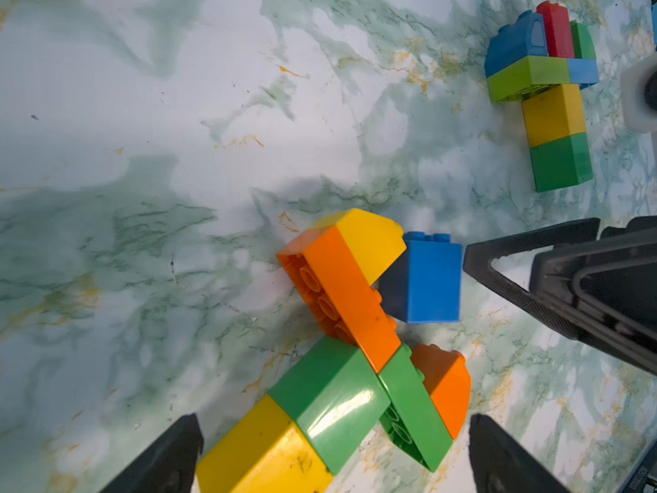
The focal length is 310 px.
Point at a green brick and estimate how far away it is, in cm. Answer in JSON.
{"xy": [562, 157], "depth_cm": 25.7}
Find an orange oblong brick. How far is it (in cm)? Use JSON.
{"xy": [318, 262], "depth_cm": 13.0}
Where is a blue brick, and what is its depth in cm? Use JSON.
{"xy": [419, 287], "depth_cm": 15.5}
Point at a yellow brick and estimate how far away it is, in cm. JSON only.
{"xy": [263, 475], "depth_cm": 11.7}
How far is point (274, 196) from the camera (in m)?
0.152
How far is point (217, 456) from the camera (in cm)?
12.9
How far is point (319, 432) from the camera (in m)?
0.128
